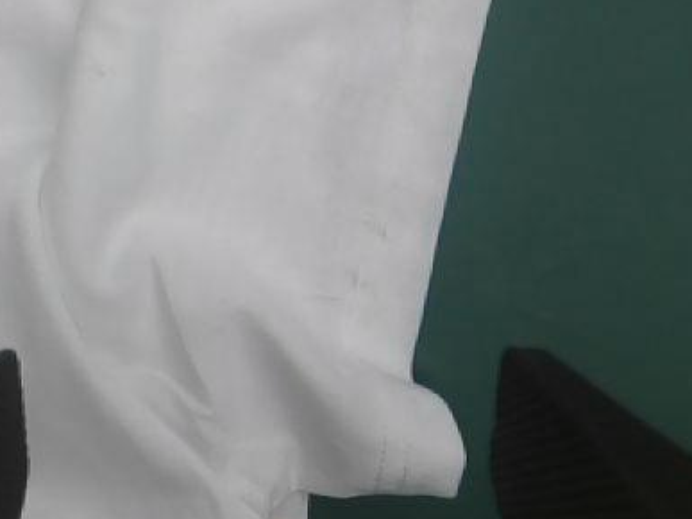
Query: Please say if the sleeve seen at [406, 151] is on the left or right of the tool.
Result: right
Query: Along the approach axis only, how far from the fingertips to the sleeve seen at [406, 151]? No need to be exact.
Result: about 14 centimetres
